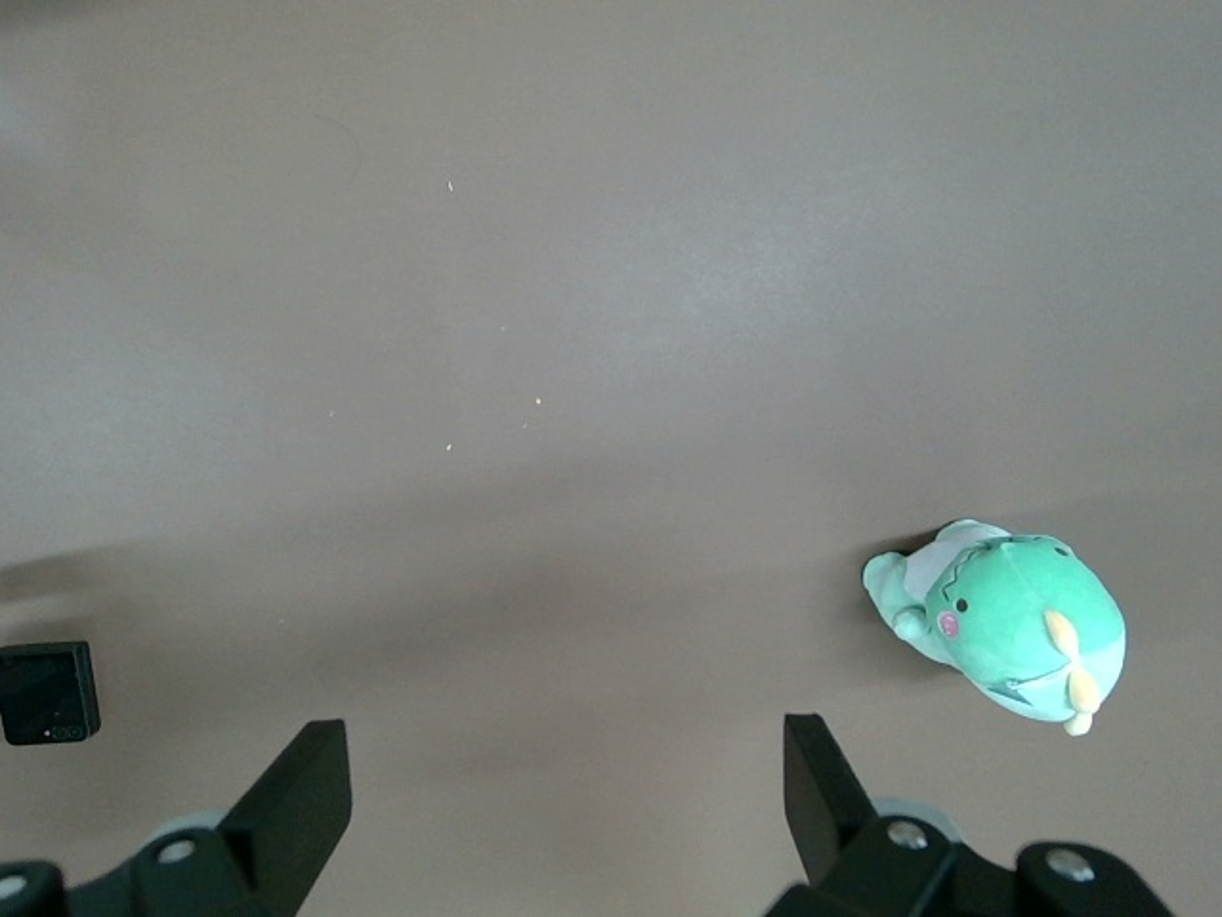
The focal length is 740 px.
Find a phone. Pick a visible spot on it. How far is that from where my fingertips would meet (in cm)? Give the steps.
Where the fingertips would meet: pixel (566, 730), depth ~ 16.4 cm
Phone: pixel (48, 694), depth ~ 61.4 cm
Ahead = object depth - fingertip depth = 61.4 - 16.4 = 45.0 cm
Right of the fingertips ~ -46.5 cm
Down from the fingertips ~ 13.6 cm
Straight-line distance = sqrt(ahead**2 + right**2 + down**2) = sqrt(45.0**2 + (-46.5)**2 + 13.6**2) = 66.1 cm
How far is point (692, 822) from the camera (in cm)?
63.2
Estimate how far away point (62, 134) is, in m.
0.566
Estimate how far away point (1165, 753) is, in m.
0.614
